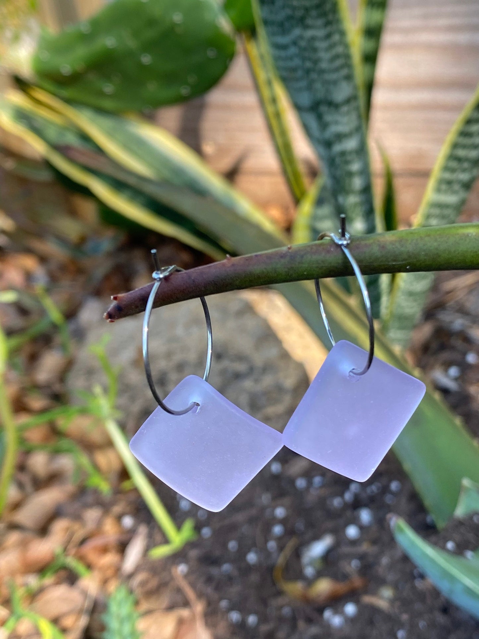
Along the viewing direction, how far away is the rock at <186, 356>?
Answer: 28.4 centimeters.
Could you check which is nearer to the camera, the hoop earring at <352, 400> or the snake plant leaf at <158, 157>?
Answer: The hoop earring.
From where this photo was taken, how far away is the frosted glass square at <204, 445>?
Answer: 12.9 centimeters.
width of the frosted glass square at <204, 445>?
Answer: 2.2 centimeters.
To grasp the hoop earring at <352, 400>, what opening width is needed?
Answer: 2.2 centimeters.
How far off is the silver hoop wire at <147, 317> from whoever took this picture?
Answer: 11.8 centimeters.
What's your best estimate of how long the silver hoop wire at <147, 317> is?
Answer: 3.0 centimeters.
